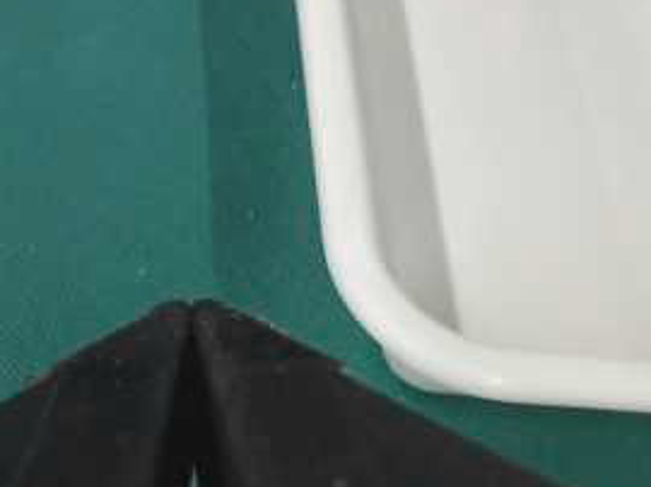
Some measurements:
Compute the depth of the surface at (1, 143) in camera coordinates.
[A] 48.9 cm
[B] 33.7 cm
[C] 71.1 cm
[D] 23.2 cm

B

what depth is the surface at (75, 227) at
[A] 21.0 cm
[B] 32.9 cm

B

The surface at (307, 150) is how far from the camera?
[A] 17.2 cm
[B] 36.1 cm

B

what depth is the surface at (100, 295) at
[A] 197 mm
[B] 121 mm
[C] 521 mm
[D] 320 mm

D

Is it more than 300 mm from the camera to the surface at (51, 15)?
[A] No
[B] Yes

B

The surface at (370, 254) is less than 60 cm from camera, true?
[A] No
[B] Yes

B

